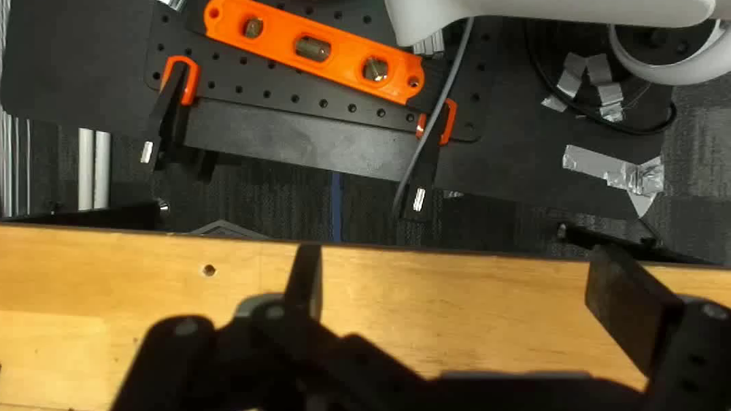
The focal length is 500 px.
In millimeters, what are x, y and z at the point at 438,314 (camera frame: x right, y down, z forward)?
(53, 79, 366)

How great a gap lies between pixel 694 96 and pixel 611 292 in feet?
4.33

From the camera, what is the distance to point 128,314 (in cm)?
39.0

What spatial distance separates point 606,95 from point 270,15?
288 millimetres

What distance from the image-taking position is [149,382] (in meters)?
0.09

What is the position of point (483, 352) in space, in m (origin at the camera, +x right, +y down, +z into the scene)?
(0.085, 0.106, 0.364)

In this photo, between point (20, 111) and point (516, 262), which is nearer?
point (516, 262)

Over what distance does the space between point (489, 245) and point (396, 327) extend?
36.94 inches

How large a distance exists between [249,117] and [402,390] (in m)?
0.40

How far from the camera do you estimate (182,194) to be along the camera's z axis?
1.33 m

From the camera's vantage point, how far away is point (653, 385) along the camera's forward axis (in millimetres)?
86

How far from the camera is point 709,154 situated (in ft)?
3.98

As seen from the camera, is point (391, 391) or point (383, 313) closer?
point (391, 391)

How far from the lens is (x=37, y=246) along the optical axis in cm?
39.2

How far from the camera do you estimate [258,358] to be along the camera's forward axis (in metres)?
0.11

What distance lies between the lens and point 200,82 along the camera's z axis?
443 mm

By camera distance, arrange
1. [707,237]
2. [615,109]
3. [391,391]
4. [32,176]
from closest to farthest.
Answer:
[391,391] → [615,109] → [707,237] → [32,176]

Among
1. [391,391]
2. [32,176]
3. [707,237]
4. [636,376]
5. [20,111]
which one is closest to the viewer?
[391,391]

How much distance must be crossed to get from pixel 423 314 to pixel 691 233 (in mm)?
1150

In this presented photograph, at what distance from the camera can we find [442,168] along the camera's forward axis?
44.1 centimetres

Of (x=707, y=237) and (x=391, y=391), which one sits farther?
(x=707, y=237)

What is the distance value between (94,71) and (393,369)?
46.7 cm

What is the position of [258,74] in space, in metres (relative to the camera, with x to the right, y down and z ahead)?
(-0.095, -0.116, 0.438)
